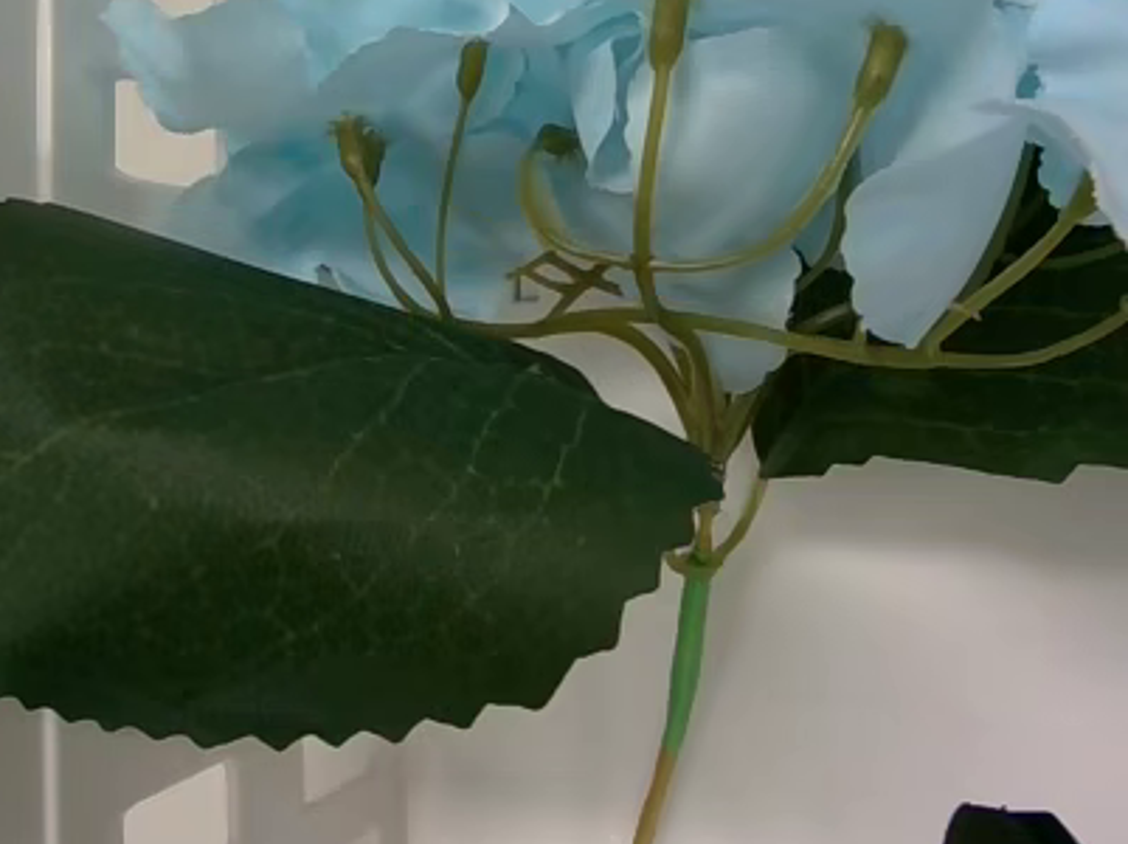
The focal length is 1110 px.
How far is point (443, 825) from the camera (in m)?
0.204
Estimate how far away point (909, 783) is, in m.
0.171
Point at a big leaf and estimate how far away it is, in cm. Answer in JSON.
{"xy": [60, 459], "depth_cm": 10.6}
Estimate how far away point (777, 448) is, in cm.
15.7
